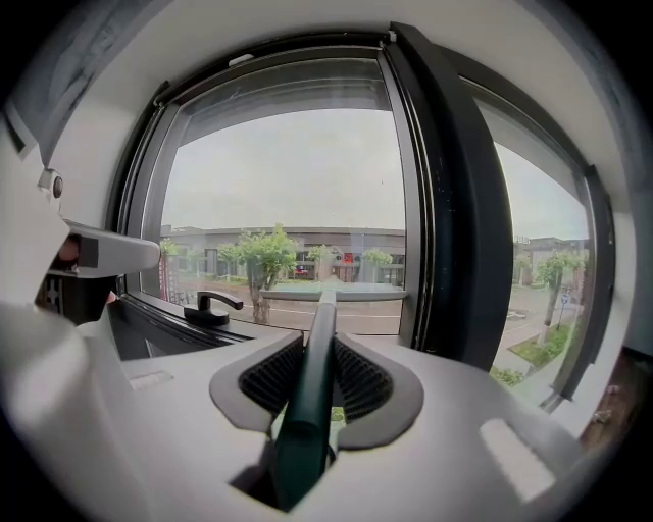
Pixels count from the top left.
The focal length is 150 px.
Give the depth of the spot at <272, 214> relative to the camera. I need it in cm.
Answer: Approx. 33.0 centimetres
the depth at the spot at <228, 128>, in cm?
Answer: Approx. 32.7 centimetres
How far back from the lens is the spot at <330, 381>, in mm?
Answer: Approx. 77 millimetres
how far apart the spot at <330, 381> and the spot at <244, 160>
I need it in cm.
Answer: Approx. 46.3 centimetres
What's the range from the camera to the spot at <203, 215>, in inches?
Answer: Approx. 14.2 inches
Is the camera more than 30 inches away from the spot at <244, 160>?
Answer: No
